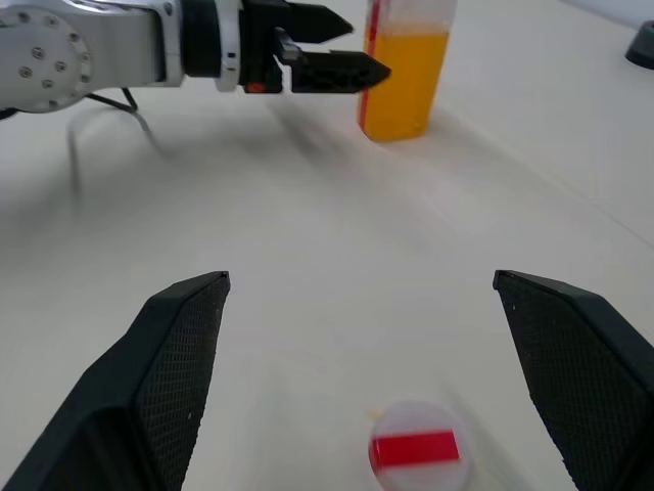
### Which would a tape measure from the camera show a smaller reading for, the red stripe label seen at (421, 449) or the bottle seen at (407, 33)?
the red stripe label

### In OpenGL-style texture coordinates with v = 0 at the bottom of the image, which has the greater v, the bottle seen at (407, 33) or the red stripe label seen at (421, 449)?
the bottle

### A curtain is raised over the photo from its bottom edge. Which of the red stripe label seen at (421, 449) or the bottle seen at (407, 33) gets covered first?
the red stripe label

